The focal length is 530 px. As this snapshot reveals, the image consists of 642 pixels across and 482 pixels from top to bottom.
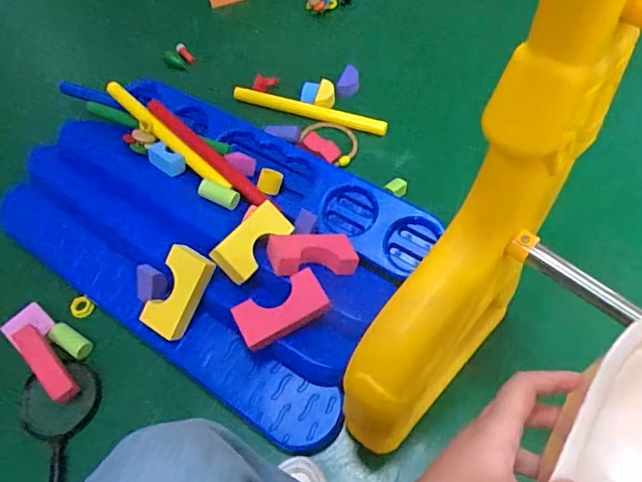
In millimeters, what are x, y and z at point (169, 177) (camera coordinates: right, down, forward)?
(-299, -125, 1057)

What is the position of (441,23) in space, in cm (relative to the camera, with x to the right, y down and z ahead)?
(31.4, -56.8, 140.0)

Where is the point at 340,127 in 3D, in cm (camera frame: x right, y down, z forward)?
(4.3, -24.7, 116.3)

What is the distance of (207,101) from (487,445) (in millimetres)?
1030

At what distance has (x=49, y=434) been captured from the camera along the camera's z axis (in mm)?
862

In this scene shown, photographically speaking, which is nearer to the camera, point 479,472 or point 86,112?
point 479,472

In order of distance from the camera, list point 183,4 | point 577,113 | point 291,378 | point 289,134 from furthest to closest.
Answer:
point 183,4 > point 289,134 > point 291,378 > point 577,113

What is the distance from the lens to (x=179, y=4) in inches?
55.20

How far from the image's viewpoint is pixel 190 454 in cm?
34.8

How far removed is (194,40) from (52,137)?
0.505 m

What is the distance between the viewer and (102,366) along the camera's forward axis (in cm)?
92.2

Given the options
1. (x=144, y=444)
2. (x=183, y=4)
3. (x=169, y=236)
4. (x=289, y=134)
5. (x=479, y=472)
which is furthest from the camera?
(x=183, y=4)

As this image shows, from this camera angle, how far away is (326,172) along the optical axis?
1092 mm

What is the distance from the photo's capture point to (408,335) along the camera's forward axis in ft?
1.894

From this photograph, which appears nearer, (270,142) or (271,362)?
(271,362)

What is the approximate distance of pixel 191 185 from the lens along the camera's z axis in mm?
1072

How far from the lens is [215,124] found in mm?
1112

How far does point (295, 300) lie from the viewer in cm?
85.6

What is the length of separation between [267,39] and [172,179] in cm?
58.0

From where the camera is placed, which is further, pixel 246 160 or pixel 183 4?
pixel 183 4

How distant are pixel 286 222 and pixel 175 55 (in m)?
0.651

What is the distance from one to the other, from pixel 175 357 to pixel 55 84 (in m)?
0.615

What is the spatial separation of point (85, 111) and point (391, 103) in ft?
2.194
